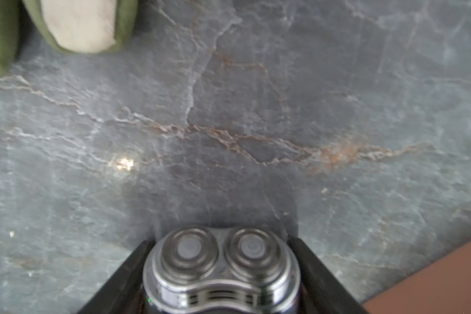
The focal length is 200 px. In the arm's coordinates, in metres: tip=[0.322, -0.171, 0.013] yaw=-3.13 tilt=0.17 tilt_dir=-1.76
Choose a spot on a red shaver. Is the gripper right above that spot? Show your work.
Red shaver: pixel (221, 270)
Going straight down, the gripper lands at: (216, 249)
Gap right in the image ≈ 0.000 m
Gap up in the image ≈ 0.015 m, ignoring height (the point only appears below the landing spot because of the viewpoint)
Image right, in the arm's axes = (cos(yaw), sin(yaw)) = (cos(-3.13), sin(-3.13)) = (-1.000, -0.012)
Image up, in the arm's axes = (-sin(yaw), cos(yaw)) = (0.012, -1.000)
Move = gap right * image right + gap up * image up = 0.000 * (-1.000, -0.012) + 0.015 * (0.012, -1.000) = (0.000, -0.015) m
Target = tip + move = (0.322, -0.171) + (0.000, -0.015) = (0.322, -0.186) m
Distance to move = sqrt(0.000^2 + (-0.015)^2) = 0.015 m
Lined up (within 0.02 m)? 0.015 < 0.02, so yes
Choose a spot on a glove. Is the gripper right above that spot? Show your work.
Glove: pixel (81, 4)
Going straight down, the gripper lands at: (216, 249)
Gap right in the image ≈ -0.037 m
Gap up in the image ≈ 0.091 m
Image right, in the arm's axes = (cos(yaw), sin(yaw)) = (cos(-3.13), sin(-3.13)) = (-1.000, -0.012)
Image up, in the arm's axes = (-sin(yaw), cos(yaw)) = (0.012, -1.000)
Move = gap right * image right + gap up * image up = -0.037 * (-1.000, -0.012) + 0.091 * (0.012, -1.000) = (0.038, -0.091) m
Target = tip + move = (0.322, -0.171) + (0.038, -0.091) = (0.360, -0.262) m
Distance to move = sqrt(0.038^2 + (-0.091)^2) = 0.099 m
Lined up (within 0.02 m)? 0.099 >= 0.02, so no
